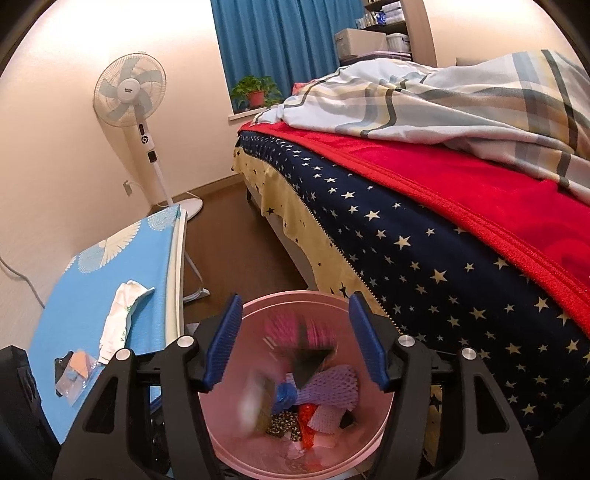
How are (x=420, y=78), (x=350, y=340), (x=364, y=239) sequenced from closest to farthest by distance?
(x=364, y=239) < (x=350, y=340) < (x=420, y=78)

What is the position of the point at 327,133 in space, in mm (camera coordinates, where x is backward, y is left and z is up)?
(-367, -58, 193)

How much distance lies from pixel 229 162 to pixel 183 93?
0.62 metres

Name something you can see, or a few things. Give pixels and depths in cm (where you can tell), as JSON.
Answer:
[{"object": "fan", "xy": [129, 92], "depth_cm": 73.4}, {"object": "black-and-pink wrapper", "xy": [302, 336], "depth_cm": 33.7}, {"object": "pink bin", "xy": [376, 425]}, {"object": "bed", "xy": [421, 209], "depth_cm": 15.8}]

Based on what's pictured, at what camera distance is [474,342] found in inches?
4.45

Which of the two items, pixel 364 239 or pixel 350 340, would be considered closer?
pixel 364 239

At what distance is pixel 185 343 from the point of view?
0.234 feet

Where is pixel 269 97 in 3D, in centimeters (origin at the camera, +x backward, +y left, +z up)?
(-161.0, 21.2, 120.9)

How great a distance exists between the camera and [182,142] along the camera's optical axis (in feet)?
4.23

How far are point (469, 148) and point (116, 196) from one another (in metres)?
1.37

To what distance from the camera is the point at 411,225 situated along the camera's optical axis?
0.518ft

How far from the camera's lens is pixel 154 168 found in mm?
1126

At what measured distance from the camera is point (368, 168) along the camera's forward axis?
8.75 inches

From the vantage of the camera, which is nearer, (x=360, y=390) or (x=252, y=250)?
(x=360, y=390)

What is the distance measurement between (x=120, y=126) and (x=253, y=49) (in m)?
1.50

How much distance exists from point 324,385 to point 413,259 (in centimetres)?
30.6

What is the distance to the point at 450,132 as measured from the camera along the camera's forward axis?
18.3cm

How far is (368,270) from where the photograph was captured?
232mm
